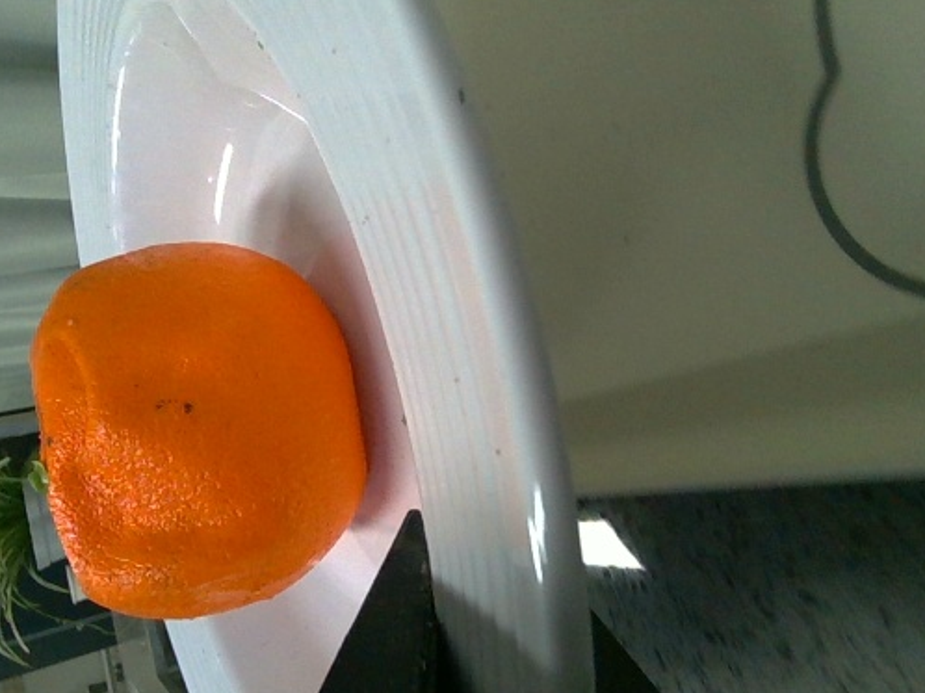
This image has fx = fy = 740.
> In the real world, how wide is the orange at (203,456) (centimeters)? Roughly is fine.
6
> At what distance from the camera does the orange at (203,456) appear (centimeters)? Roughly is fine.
12
